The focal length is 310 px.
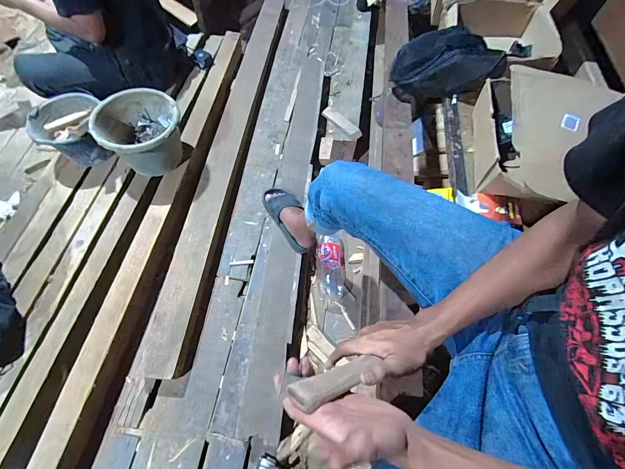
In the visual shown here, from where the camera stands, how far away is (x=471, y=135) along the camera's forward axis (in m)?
0.772

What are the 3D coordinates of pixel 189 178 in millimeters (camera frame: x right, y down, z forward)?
(-491, -223, 1241)

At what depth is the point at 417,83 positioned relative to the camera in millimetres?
859

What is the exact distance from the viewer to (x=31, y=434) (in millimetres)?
820

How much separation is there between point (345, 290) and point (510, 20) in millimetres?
959

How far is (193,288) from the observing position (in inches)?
41.24

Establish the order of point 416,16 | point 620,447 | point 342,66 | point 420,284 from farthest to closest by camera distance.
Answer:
1. point 342,66
2. point 416,16
3. point 420,284
4. point 620,447

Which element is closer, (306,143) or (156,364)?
(156,364)

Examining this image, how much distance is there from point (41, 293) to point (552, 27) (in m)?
1.655

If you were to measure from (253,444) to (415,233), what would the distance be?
2.529ft

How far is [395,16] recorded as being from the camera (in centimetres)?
113.9

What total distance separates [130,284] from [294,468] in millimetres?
728

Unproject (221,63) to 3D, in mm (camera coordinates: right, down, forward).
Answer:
(-434, -816, 1486)

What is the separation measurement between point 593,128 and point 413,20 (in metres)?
1.087

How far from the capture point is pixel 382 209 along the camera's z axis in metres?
0.542

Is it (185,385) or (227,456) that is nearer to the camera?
(227,456)

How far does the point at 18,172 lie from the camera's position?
1.285 metres

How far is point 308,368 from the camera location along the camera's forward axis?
420 millimetres

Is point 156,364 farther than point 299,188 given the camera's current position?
No

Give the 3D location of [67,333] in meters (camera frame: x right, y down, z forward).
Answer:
(-0.725, 0.294, 0.922)

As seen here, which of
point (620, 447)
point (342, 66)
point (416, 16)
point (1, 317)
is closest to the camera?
point (620, 447)

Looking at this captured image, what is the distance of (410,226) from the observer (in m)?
0.527

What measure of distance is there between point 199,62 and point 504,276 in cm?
154.0
